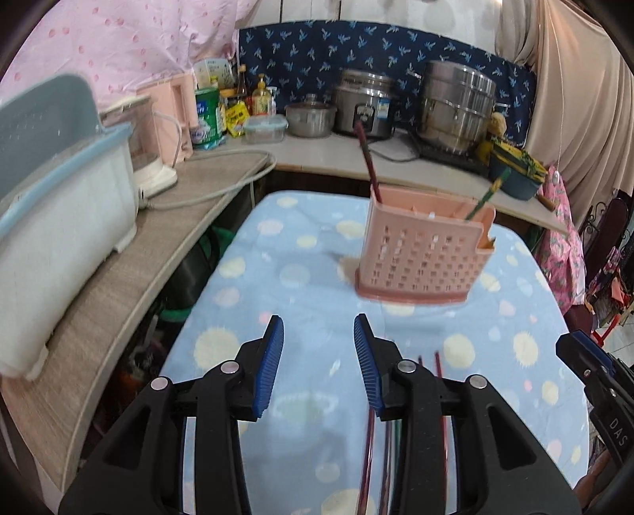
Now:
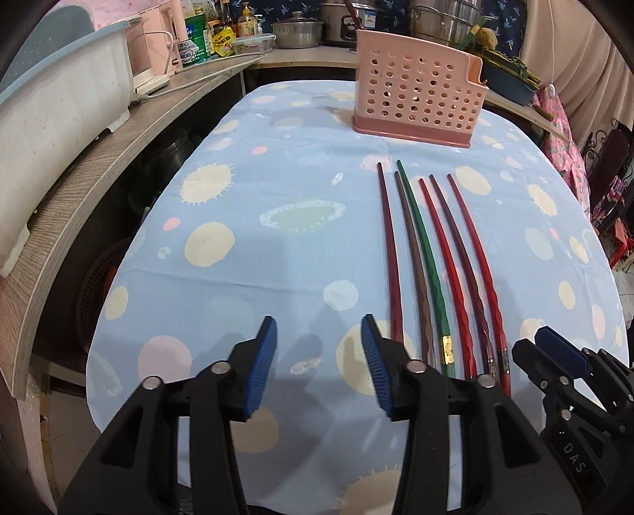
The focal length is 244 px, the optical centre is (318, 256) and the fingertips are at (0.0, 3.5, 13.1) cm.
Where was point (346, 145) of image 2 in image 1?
[347, 321]
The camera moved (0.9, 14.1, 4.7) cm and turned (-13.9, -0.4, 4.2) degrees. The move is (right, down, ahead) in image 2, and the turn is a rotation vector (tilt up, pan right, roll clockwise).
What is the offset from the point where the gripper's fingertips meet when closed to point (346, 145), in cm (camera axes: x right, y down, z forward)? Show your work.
In image 1: (347, 321)
Lens distortion: too large to triangulate
Depth by eye ≈ 28.1 cm
Right of the camera ≈ 3.6 cm
Down from the camera ≈ -14.0 cm
Offset = (right, down, depth) - fingertips = (3.6, -14.0, 28.1) - (0.0, 3.5, 13.1) = (3.6, -17.5, 15.0) cm
If I closed now, would that point be between the fingertips? no
